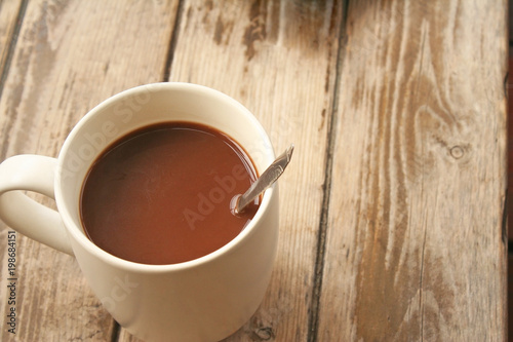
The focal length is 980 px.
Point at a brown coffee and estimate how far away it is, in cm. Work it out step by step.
Location: (166, 194)
Opposite edges: (82, 219), (252, 167)
Size in the image = √((252 - 82)² + (219 - 167)²) = 178 px
True size ≈ 7.4 cm
Depth = focal length × true size / size in the image = 980 × 7.4 / 178 = 40.7 cm
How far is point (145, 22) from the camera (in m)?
0.54
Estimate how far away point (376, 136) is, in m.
0.50
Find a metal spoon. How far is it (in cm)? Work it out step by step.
Location: (264, 181)
Opposite edges: (234, 212), (292, 144)
Size in the image = √((292 - 234)² + (212 - 144)²) = 89 px
True size ≈ 3.5 cm
Depth = focal length × true size / size in the image = 980 × 3.5 / 89 = 38.5 cm
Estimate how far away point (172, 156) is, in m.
0.42
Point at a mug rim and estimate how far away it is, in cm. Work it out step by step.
Location: (153, 267)
Opposite edges: (65, 226), (268, 136)
Size in the image = √((268 - 65)² + (226 - 136)²) = 222 px
True size ≈ 8.5 cm
Depth = focal length × true size / size in the image = 980 × 8.5 / 222 = 37.5 cm
